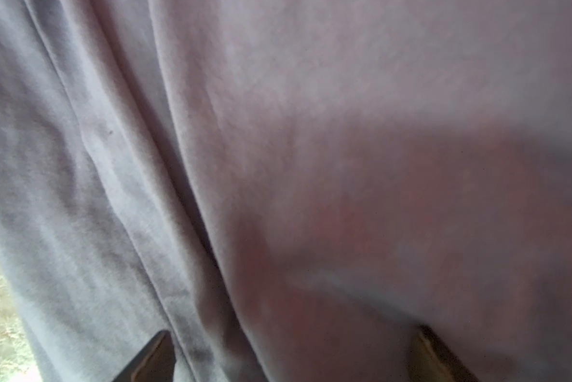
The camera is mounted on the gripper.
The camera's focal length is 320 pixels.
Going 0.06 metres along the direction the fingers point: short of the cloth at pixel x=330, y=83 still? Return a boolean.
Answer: false
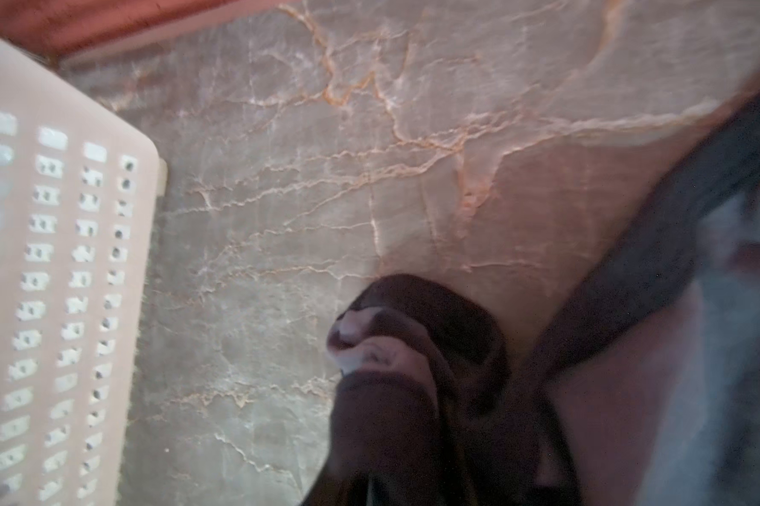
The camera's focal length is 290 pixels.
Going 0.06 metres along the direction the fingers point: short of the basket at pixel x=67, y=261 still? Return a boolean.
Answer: false
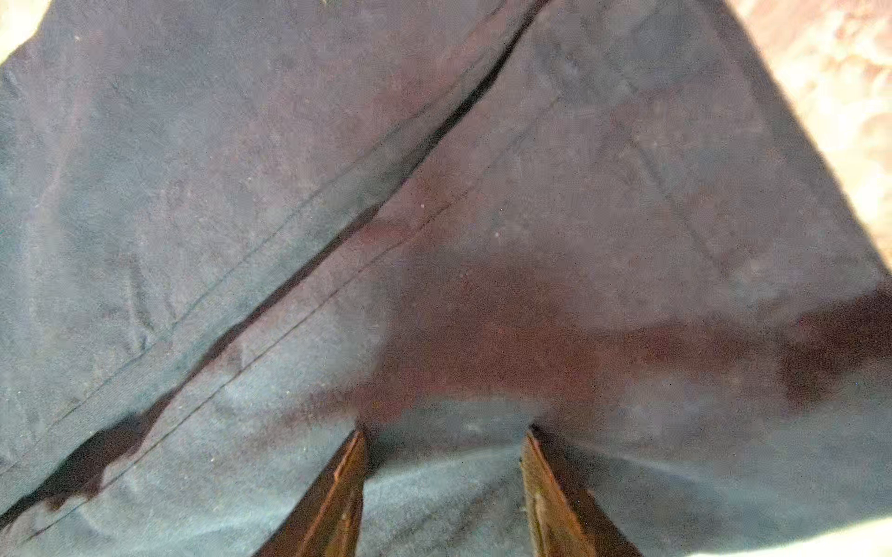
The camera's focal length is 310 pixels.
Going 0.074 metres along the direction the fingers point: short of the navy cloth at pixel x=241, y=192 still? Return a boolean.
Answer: false
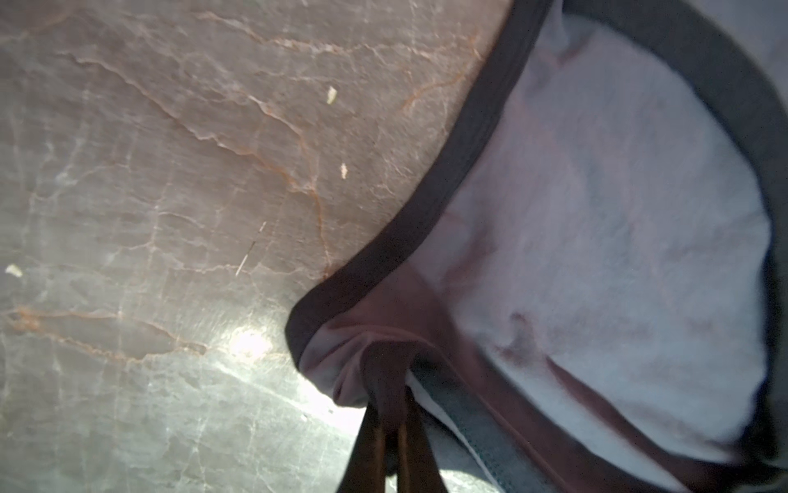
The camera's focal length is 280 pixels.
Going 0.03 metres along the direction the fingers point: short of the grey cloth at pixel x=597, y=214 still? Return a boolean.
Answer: true
